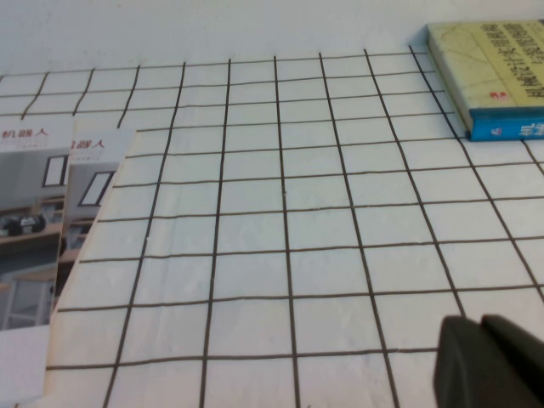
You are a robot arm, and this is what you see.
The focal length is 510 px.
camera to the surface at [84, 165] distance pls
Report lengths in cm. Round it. 42 centimeters
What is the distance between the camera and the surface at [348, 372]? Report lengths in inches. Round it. 11 inches
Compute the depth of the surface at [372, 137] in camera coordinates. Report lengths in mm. 437 millimeters
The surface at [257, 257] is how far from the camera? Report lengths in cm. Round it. 34 centimeters
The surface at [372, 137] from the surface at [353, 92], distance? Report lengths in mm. 76 millimeters
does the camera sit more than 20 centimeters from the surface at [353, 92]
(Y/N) Y
